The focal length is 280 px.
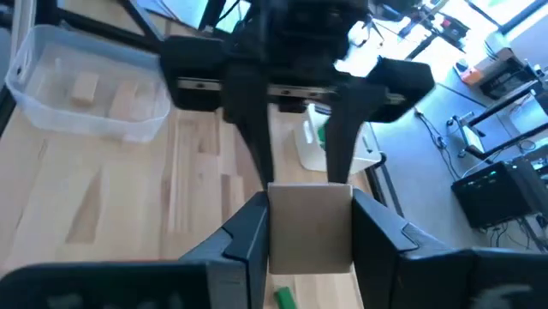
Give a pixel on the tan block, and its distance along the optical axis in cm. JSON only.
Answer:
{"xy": [310, 227], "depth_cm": 9.5}

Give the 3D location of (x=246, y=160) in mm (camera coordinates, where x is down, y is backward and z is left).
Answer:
(11, -576, 69)

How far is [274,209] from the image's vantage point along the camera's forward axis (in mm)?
94

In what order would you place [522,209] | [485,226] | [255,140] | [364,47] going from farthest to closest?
[364,47]
[485,226]
[522,209]
[255,140]

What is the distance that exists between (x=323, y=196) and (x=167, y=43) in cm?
13.6

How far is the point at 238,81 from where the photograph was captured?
17.0 cm

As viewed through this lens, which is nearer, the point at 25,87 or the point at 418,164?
the point at 25,87

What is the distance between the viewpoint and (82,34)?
523 millimetres

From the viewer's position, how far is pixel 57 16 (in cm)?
45.9

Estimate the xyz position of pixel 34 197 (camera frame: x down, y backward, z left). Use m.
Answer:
(0.057, -0.364, 0.325)

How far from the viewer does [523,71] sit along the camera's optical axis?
4.500m

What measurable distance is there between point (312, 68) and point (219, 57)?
0.062 metres

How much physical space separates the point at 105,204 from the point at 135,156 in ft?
0.303

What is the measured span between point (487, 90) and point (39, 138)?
6.154 meters

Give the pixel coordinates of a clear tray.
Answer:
(86, 94)

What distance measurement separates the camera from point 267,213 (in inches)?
3.47

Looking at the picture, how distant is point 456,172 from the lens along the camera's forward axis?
3044mm

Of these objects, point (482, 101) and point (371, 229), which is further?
point (482, 101)

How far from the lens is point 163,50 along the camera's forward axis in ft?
0.542
